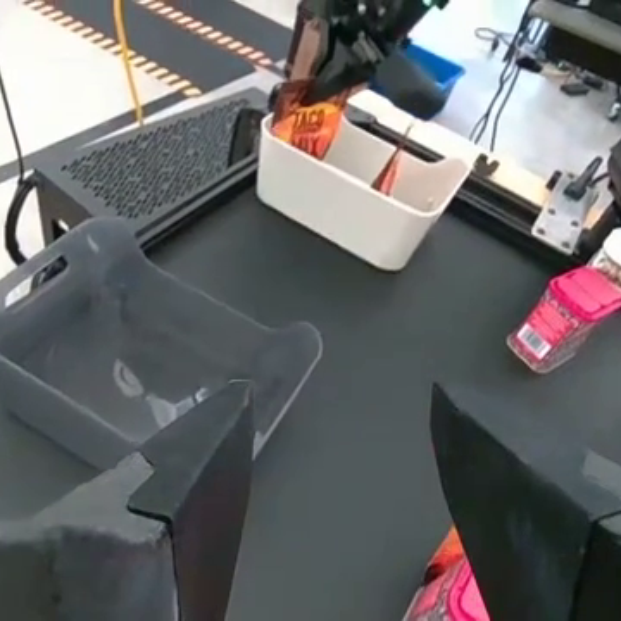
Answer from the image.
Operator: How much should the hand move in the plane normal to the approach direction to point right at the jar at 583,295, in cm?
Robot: You'd move 24.1 cm to the right and 9.0 cm down.
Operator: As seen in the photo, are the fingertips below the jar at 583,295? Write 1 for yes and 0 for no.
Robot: 1.
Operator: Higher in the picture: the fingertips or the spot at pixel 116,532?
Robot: The fingertips are higher in the picture.
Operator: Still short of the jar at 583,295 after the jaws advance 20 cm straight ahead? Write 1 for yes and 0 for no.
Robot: 1
